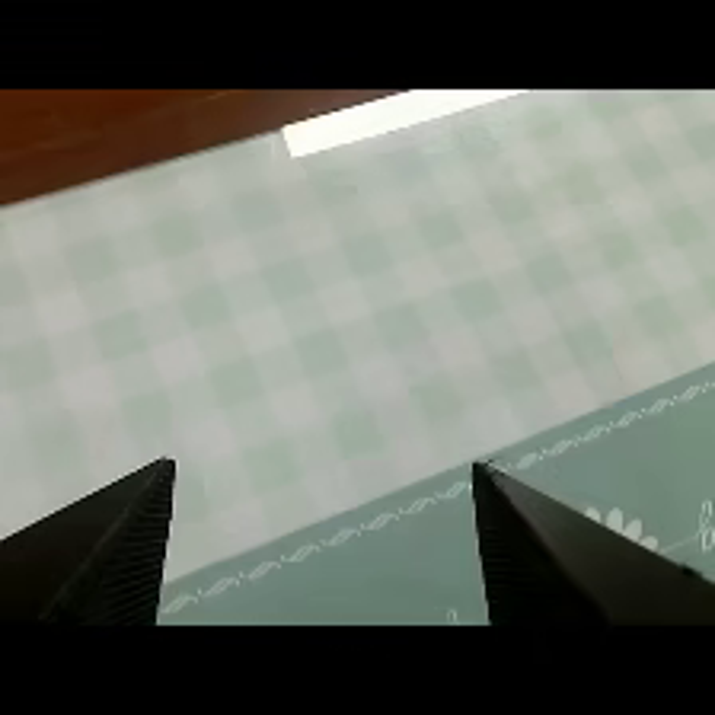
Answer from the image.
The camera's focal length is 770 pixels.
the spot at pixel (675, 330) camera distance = 0.719m.
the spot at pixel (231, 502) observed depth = 0.619m.
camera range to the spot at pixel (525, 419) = 0.671m.
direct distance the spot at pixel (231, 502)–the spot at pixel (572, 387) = 0.317m.
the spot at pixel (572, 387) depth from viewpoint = 0.686m.
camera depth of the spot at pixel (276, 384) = 0.656m.
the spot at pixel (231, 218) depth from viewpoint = 0.702m.
